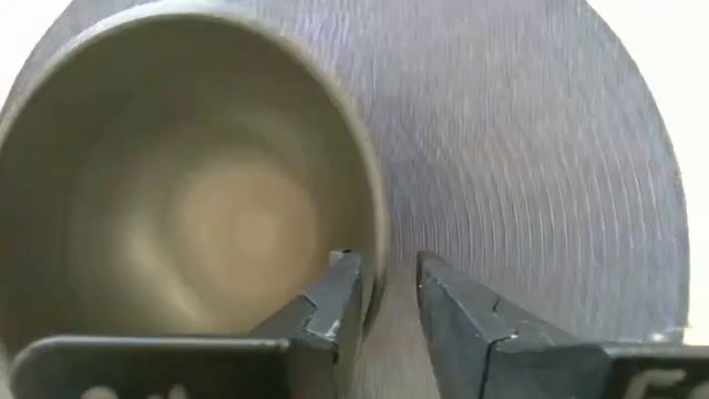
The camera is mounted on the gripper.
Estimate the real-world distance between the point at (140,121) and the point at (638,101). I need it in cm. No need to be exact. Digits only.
21
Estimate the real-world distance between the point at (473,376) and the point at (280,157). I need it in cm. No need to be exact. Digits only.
12
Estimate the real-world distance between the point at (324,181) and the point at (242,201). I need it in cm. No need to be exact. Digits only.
4
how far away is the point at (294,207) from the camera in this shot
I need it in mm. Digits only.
159
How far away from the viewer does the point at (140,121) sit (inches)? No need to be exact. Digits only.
6
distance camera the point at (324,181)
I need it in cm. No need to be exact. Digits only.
15
